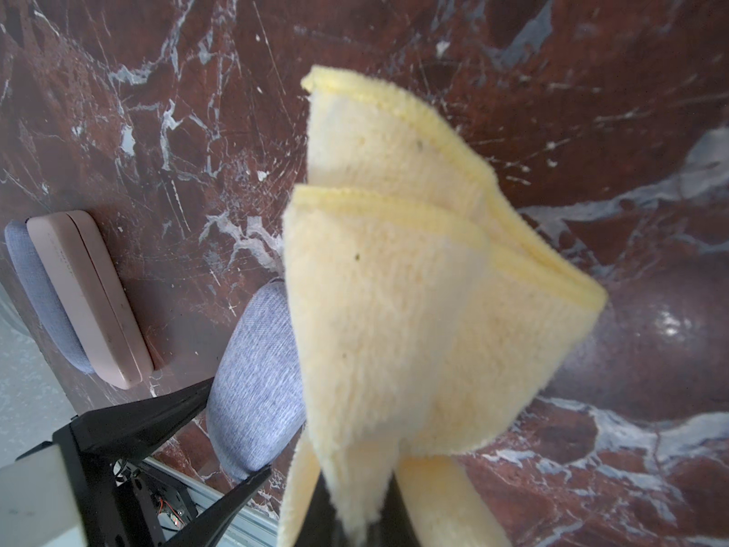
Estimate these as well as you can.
Measured from the camera, is the spot at pixel [623, 519] farther than the spot at pixel [9, 421]?
=> No
Measured from the camera, is the spot at pixel [100, 270] farther than the spot at pixel [716, 512]?
=> Yes
Measured from the camera, is the spot at pixel [247, 362] farther than the spot at pixel [645, 321]?
=> Yes
